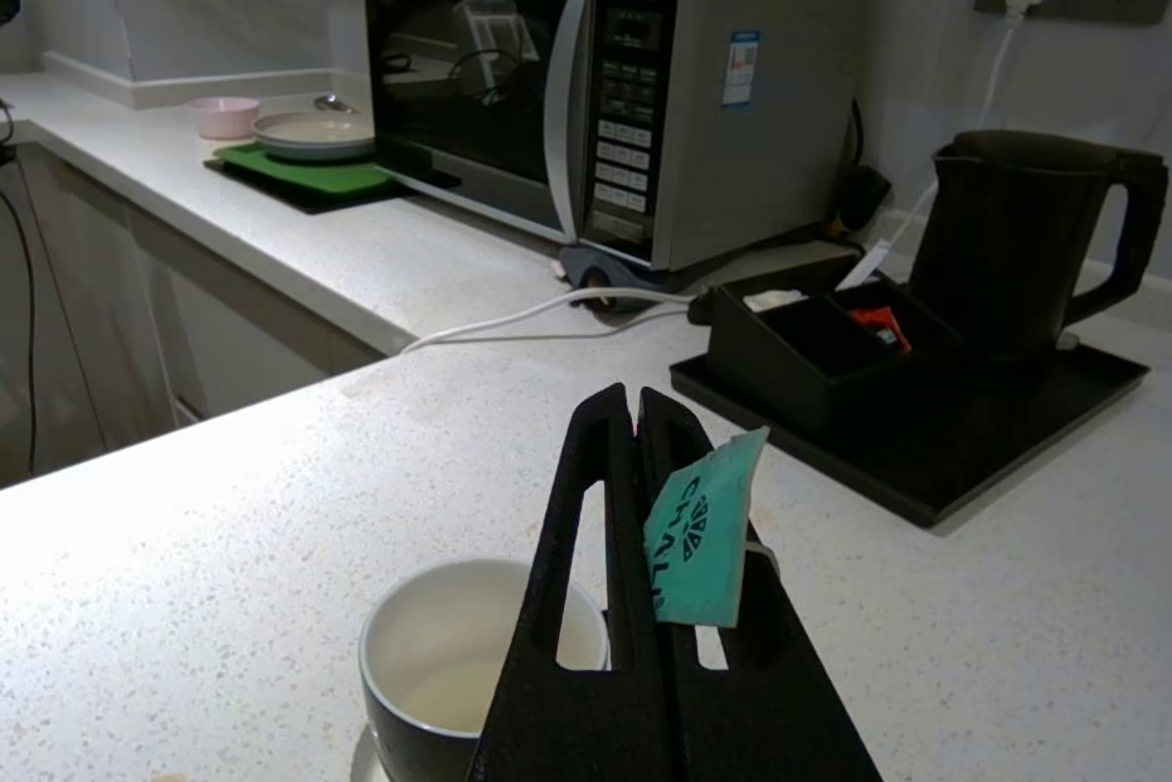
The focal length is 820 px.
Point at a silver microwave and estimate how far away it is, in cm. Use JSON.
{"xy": [619, 119], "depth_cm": 76.2}
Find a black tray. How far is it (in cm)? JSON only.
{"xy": [922, 450], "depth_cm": 59.9}
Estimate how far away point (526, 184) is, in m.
0.884
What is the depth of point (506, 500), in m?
0.541
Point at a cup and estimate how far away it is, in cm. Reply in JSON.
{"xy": [436, 639], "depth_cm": 34.1}
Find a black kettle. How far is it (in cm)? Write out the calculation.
Location: (1022, 181)
Endpoints: (1013, 360), (1058, 136)
Apparent size = sqrt((1058 - 1013)^2 + (360 - 136)^2) = 228 px
Real size ≈ 17.7 cm
Depth = focal length * real size / apparent size = 820 * 17.7 / 228 = 63.7 cm
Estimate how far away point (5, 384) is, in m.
1.543
